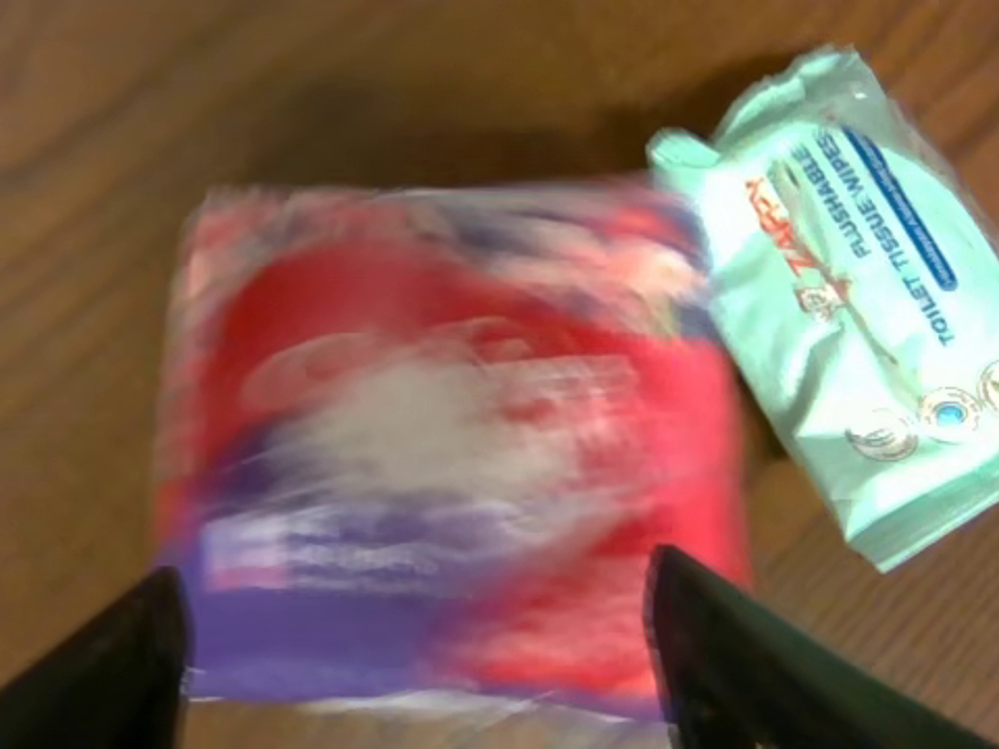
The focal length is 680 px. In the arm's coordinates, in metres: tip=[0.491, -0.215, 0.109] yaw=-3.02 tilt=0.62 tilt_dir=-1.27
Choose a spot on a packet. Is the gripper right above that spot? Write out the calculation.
Packet: pixel (885, 319)
Going straight down, the gripper lands at: (447, 554)
Gap right in the image ≈ 0.115 m
Gap up in the image ≈ 0.064 m
Image right, in the arm's axes = (cos(yaw), sin(yaw)) = (cos(-3.02), sin(-3.02)) = (-0.993, -0.121)
Image up, in the arm's axes = (-sin(yaw), cos(yaw)) = (0.121, -0.993)
Move = gap right · image right + gap up · image up = 0.115 · (-0.993, -0.121) + 0.064 · (0.121, -0.993) = (-0.106, -0.077) m
Target = tip + move = (0.491, -0.215) + (-0.106, -0.077) = (0.385, -0.292) m
Distance to move = √((-0.106)² + (-0.077)²) = 0.131 m
Lined up (within 0.02 m)? 0.131 ≥ 0.02, so no
